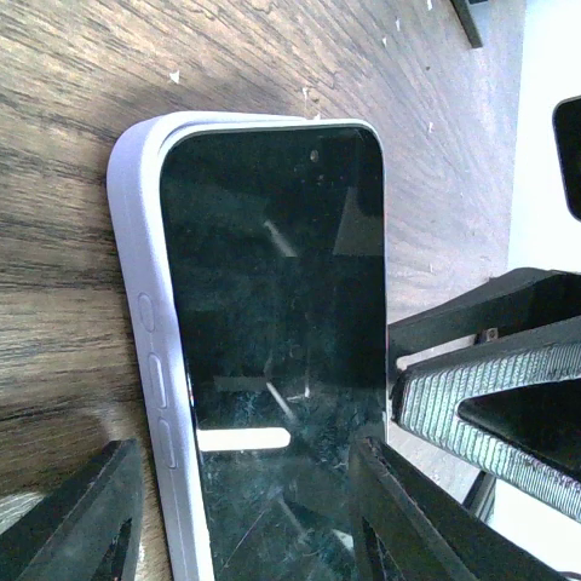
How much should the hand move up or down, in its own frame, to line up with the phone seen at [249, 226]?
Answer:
The gripper should go 4.2 cm up.
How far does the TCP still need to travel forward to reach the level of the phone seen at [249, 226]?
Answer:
Estimated 2.5 cm.
